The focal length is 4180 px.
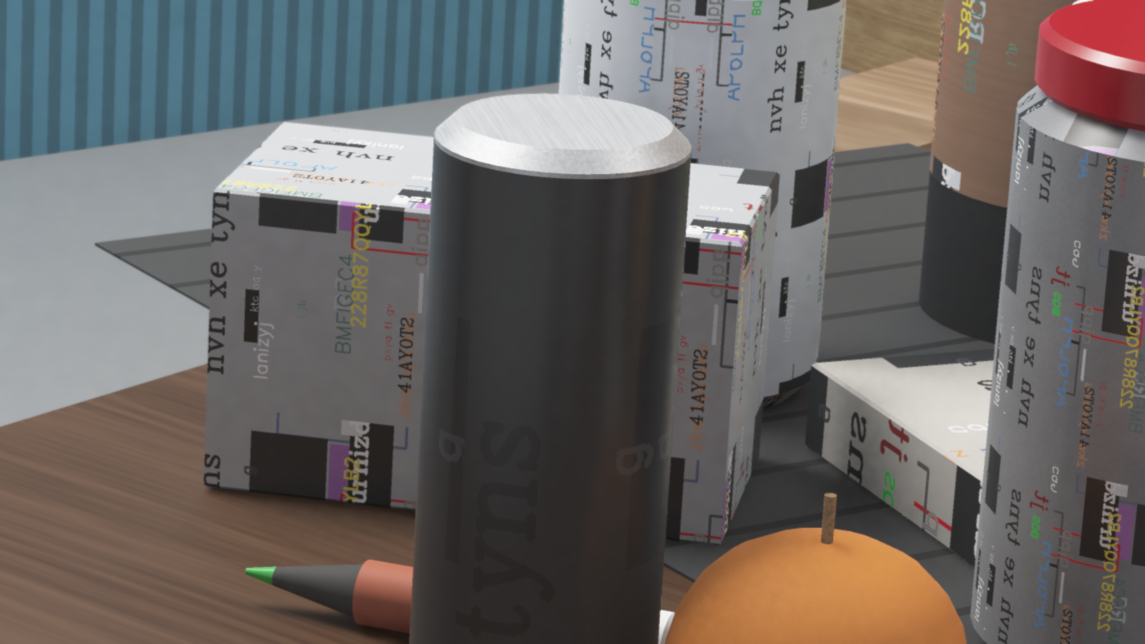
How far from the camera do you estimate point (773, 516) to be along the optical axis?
3.381 ft

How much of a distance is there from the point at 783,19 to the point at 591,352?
9.57 inches

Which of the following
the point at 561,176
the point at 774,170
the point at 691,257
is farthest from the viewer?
the point at 774,170

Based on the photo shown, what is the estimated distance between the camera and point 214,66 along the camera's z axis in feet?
16.038

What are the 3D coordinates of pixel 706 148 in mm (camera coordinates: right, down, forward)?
(34, -45, 1075)

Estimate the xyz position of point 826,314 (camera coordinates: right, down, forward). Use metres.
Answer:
(0.073, -0.002, 1.197)

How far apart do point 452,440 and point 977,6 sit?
350 millimetres

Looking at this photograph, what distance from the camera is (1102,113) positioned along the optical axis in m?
0.890

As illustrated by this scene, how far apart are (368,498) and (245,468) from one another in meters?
0.031

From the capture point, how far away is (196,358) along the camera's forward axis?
4085 millimetres

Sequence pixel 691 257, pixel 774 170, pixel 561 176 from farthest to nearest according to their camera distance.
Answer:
pixel 774 170, pixel 691 257, pixel 561 176

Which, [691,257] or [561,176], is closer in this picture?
[561,176]

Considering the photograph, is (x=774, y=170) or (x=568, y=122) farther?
(x=774, y=170)

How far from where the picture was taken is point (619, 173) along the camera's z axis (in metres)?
0.838

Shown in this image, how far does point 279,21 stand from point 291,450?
3939 mm

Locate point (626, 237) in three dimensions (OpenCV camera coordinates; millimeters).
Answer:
(11, -17, 842)

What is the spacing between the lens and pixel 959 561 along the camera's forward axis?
1007 mm

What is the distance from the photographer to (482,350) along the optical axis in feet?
2.789

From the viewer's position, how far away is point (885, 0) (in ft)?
17.415

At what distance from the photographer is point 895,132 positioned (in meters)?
2.294

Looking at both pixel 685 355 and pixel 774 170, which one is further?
pixel 774 170

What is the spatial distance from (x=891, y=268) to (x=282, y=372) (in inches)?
11.23

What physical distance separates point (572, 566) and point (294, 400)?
173 millimetres
